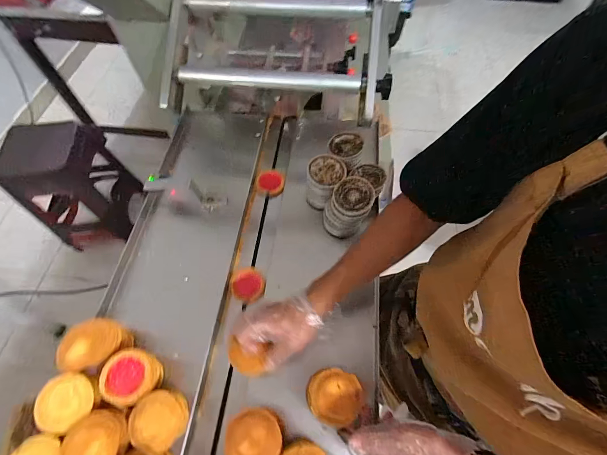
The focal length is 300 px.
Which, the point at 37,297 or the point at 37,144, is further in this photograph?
the point at 37,297

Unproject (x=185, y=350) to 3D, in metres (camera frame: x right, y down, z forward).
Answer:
(-0.235, 0.243, 0.602)

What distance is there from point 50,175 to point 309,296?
4.375 ft

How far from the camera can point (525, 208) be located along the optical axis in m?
0.240

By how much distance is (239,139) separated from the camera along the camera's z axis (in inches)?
35.61

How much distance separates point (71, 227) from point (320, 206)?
132.3cm

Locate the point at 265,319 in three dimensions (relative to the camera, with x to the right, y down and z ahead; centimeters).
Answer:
(-5.6, 13.4, 44.3)

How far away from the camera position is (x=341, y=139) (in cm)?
63.5

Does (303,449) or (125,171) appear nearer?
(303,449)

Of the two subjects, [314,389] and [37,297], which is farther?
[37,297]

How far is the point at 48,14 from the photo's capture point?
1.204 meters

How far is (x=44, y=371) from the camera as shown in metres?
1.253

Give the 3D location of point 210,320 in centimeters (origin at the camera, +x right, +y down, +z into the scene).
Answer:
(-19.7, 19.6, 64.4)

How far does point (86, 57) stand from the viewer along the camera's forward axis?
1.564 m

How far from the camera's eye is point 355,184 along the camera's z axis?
1.884ft

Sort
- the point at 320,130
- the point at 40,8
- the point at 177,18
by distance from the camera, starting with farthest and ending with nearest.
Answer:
the point at 40,8, the point at 320,130, the point at 177,18

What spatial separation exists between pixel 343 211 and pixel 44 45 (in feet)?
5.782

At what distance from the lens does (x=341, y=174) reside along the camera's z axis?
23.60 inches

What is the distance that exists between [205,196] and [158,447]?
1.473ft

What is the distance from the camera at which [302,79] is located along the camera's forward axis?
1.960 feet

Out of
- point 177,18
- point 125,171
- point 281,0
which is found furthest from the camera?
point 125,171

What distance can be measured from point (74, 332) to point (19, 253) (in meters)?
1.340

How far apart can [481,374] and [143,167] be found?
1972 mm
